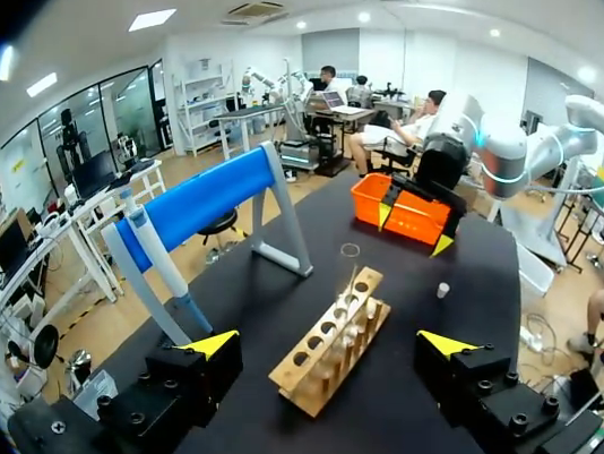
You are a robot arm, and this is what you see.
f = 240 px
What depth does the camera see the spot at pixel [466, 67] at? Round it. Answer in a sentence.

From the lens, the spot at pixel [466, 67] is about 312 cm away.

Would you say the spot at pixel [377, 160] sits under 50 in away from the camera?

no

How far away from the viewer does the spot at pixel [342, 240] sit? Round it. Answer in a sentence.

From the viewpoint of this photo, the spot at pixel [342, 240] is 59 cm away.

